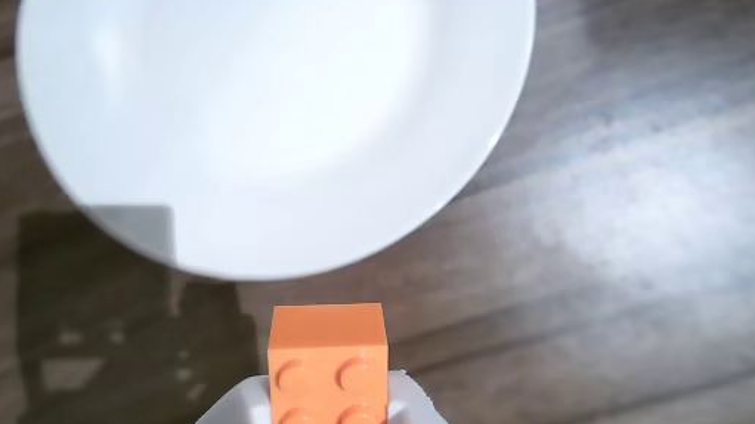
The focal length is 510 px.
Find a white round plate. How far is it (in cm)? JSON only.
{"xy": [275, 40], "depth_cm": 20.6}
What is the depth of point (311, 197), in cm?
17.8
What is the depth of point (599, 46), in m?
0.192
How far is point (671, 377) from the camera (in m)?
0.170
